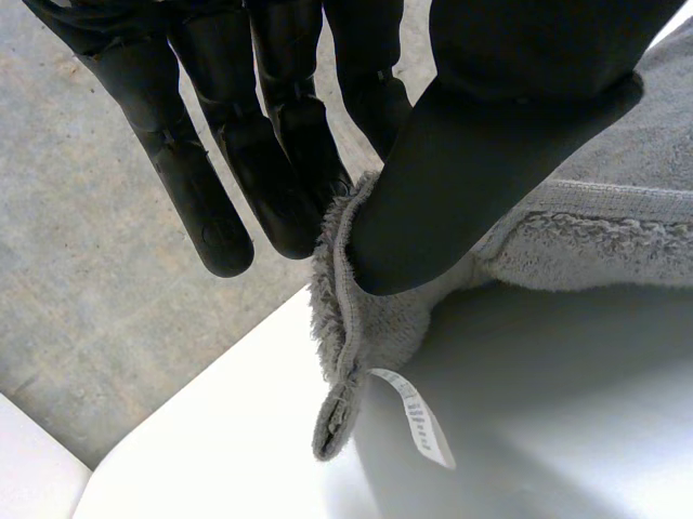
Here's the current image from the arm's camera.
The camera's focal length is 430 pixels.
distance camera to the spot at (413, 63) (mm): 672
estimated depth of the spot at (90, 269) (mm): 549
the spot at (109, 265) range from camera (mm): 556
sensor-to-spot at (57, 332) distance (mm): 543
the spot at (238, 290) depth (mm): 614
